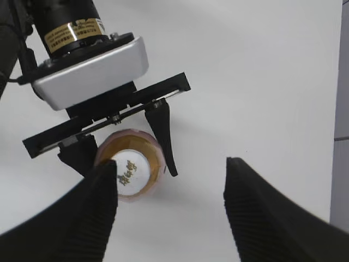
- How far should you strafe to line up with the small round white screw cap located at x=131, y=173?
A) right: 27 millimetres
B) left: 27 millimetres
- B) left: 27 millimetres
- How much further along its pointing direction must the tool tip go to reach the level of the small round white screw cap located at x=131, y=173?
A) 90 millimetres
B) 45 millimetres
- B) 45 millimetres
